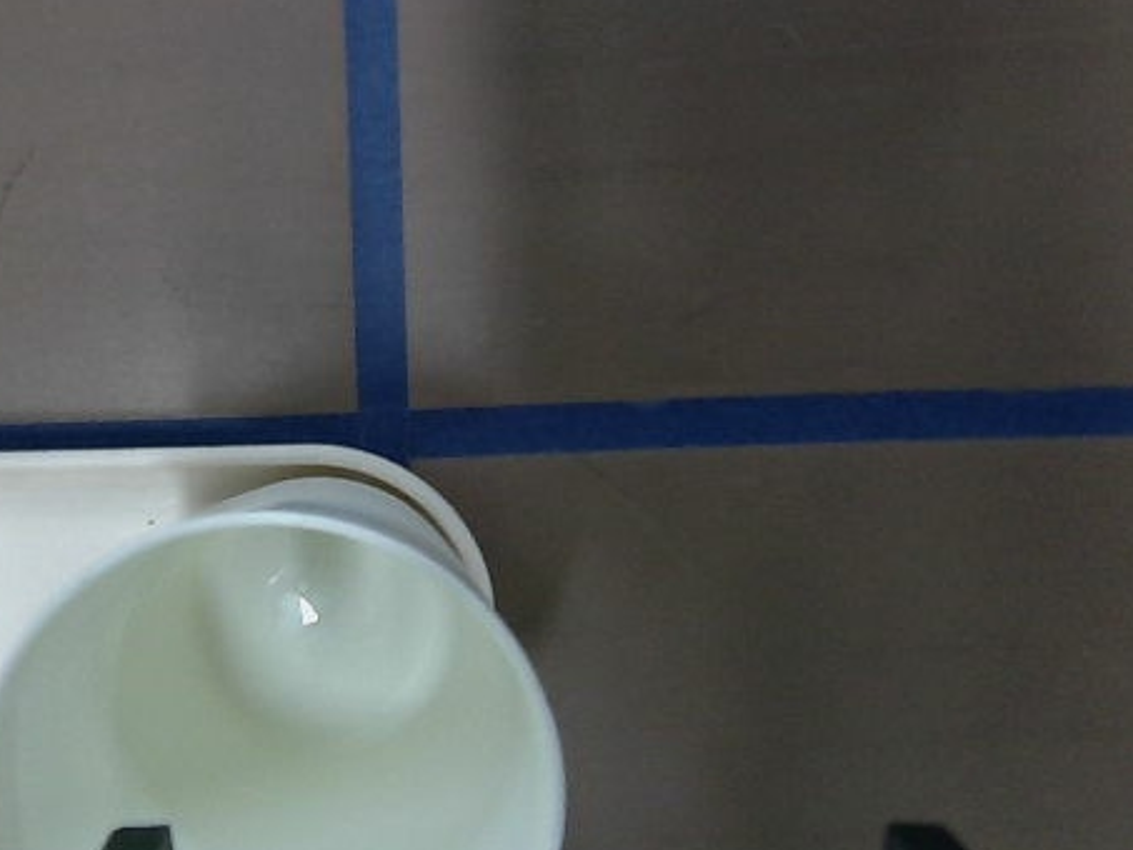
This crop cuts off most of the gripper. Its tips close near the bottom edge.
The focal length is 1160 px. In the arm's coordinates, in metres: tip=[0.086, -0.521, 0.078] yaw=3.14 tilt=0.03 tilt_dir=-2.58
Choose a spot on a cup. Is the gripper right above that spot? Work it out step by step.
Cup: pixel (283, 678)
Going straight down, the gripper lands at: (538, 847)
Error right in the image: about -0.044 m
Error up in the image: about 0.001 m
Image right, in the arm's axes = (cos(yaw), sin(yaw)) = (cos(3.14), sin(3.14)) = (-1.000, 0.002)
Image up, in the arm's axes = (-sin(yaw), cos(yaw)) = (-0.002, -1.000)
Move = error right * image right + error up * image up = -0.044 * (-1.000, 0.002) + 0.001 * (-0.002, -1.000) = (0.044, -0.001) m
Goal = tip + move = (0.086, -0.521) + (0.044, -0.001) = (0.130, -0.522) m
Length of the move = sqrt(0.044^2 + (-0.001)^2) = 0.044 m
Lined up (within 0.02 m)? 0.044 >= 0.02, so no
